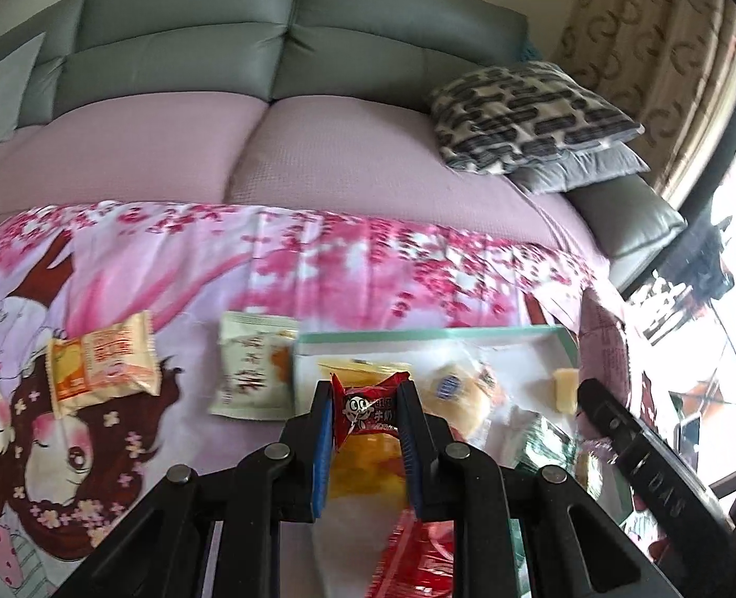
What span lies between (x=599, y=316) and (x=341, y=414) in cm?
16.2

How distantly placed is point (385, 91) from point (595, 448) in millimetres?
889

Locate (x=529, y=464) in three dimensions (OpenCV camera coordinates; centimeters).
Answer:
(12.5, 12.5, 20.1)

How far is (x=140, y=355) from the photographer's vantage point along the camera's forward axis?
0.631 ft

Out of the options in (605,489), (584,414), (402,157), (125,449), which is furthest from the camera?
(402,157)

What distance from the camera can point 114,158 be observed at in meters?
0.38

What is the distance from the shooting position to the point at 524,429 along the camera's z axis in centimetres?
22.5

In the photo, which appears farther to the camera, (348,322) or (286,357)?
(348,322)

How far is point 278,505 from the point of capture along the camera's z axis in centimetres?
6.0

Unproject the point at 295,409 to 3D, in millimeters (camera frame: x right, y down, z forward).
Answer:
(-47, 71, 197)

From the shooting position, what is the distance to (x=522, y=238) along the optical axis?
475 mm

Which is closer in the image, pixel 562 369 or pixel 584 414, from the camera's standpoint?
pixel 584 414

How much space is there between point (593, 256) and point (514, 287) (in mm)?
354

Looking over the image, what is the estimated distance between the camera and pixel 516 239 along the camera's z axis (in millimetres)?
467

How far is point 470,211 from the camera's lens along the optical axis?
0.47 m

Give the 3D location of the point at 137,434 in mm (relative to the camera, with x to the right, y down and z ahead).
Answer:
(-166, 96, 173)

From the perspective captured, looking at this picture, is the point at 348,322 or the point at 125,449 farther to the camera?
the point at 348,322

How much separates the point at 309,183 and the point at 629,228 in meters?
0.67

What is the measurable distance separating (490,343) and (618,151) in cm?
62.8

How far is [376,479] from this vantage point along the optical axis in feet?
0.56

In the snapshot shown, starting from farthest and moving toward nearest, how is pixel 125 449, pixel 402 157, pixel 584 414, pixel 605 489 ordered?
1. pixel 402 157
2. pixel 605 489
3. pixel 125 449
4. pixel 584 414

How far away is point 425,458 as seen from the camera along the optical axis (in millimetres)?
73

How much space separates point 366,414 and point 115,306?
256 mm
